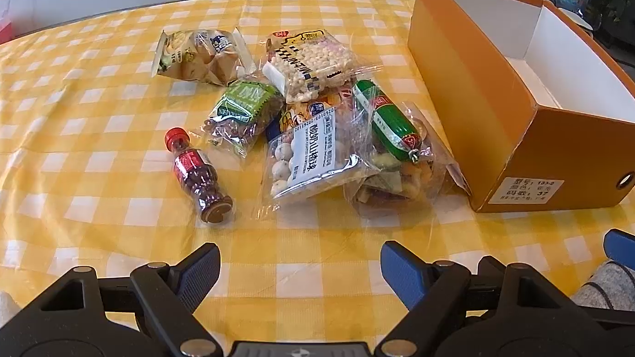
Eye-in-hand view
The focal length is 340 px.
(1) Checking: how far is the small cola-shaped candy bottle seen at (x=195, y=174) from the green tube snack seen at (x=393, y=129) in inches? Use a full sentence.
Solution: The actual distance between the small cola-shaped candy bottle seen at (x=195, y=174) and the green tube snack seen at (x=393, y=129) is close to 5.8 inches.
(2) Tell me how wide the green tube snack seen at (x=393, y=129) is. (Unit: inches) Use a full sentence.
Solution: The true width of the green tube snack seen at (x=393, y=129) is 0.9 inches.
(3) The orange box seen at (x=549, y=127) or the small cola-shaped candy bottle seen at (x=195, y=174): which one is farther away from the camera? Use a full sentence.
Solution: Looking at the orange box seen at (x=549, y=127) and the small cola-shaped candy bottle seen at (x=195, y=174), the one further back is the small cola-shaped candy bottle.
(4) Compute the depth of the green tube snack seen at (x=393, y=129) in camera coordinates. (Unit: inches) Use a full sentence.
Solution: Looking through the camera, the green tube snack seen at (x=393, y=129) is about 8.4 inches away.
